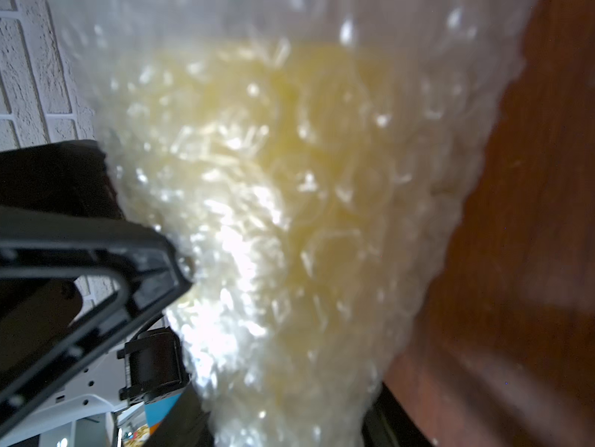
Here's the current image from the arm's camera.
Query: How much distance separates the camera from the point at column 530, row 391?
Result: I'd say 2.5 inches.
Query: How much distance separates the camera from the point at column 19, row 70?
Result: I'd say 17.6 inches.
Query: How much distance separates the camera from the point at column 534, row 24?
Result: I'd say 2.0 inches.
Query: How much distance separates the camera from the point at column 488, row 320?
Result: I'd say 2.7 inches.
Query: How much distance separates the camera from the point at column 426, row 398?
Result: I'd say 3.6 inches.
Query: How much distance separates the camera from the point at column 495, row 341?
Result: I'd say 2.7 inches.
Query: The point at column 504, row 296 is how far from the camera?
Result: About 2.5 inches from the camera.
